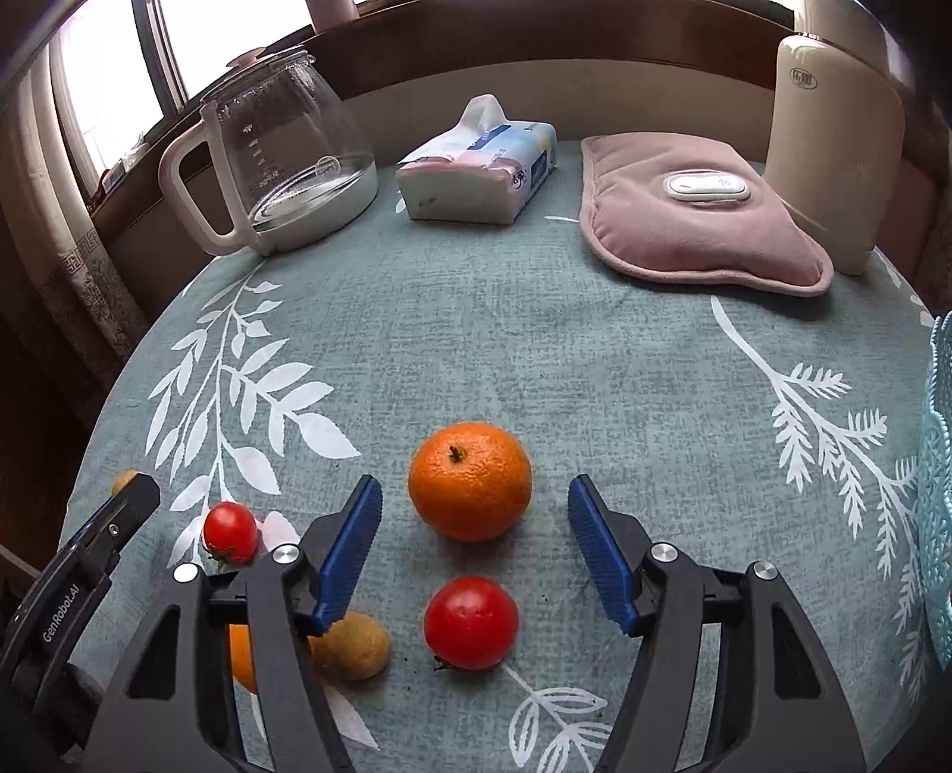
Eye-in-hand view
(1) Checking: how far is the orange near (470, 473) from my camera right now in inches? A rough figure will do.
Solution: Somewhere near 4 inches.
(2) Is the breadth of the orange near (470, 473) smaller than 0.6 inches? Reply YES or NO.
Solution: NO
